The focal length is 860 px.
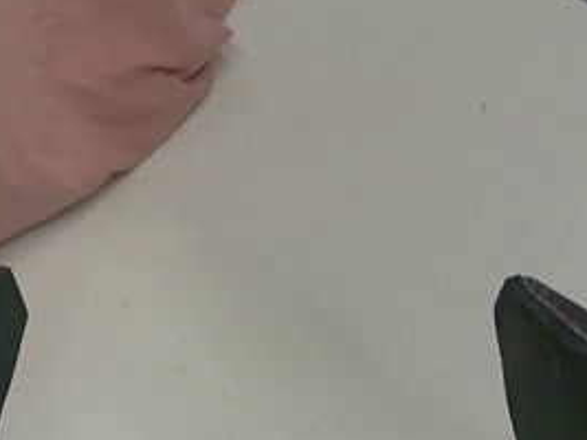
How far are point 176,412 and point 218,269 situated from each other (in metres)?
0.111

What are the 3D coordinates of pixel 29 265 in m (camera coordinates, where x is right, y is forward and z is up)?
(-0.193, 0.632, -0.033)

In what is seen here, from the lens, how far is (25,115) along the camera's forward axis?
591 millimetres

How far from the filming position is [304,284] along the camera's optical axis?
2.019 ft

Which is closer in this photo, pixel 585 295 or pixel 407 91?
pixel 585 295

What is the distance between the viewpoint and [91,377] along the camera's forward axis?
57.9 cm

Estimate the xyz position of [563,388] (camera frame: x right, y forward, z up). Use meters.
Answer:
(0.036, 0.116, -0.023)

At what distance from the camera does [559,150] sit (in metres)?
0.681

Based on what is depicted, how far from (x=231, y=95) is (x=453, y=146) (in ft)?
0.623

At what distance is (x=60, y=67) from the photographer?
24.14 inches

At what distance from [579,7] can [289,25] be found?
26.4 centimetres

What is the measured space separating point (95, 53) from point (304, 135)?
17.6cm

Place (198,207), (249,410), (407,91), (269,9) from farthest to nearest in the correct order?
1. (269,9)
2. (407,91)
3. (198,207)
4. (249,410)

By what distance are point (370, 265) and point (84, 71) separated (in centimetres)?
25.2

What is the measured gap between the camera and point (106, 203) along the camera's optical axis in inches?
26.09

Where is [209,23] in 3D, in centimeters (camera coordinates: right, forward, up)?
(-7.1, 73.0, 16.8)

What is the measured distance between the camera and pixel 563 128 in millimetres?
694

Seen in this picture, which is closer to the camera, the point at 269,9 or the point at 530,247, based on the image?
the point at 530,247

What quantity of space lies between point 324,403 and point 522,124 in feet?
0.951

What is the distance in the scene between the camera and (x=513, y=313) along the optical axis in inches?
5.65

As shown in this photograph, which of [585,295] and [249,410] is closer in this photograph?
[249,410]

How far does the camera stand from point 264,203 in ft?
2.161

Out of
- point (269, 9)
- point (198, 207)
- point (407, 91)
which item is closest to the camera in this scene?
point (198, 207)
